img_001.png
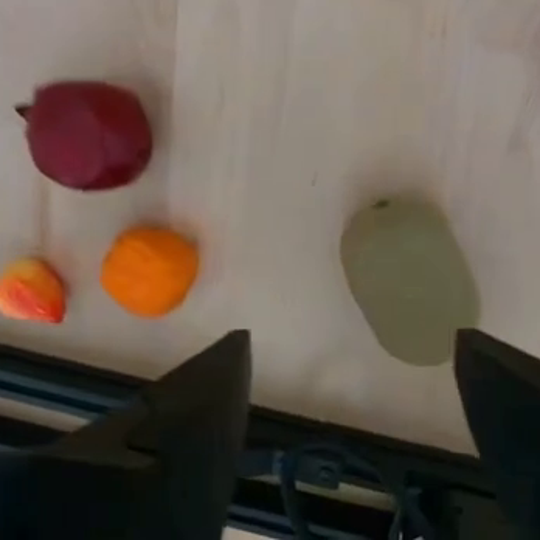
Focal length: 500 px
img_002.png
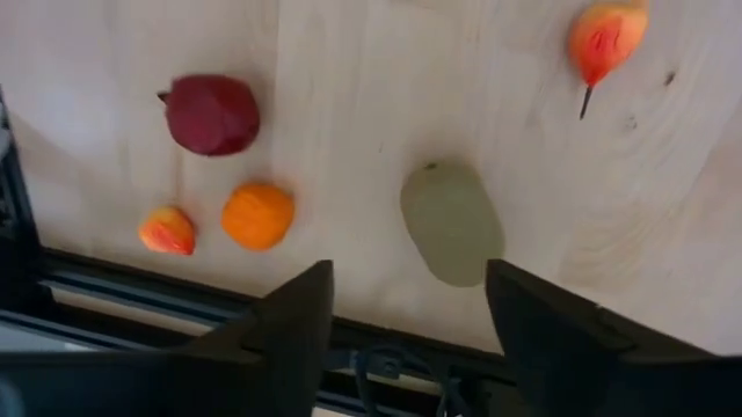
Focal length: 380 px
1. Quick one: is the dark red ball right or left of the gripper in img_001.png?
left
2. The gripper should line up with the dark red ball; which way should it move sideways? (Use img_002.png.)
left
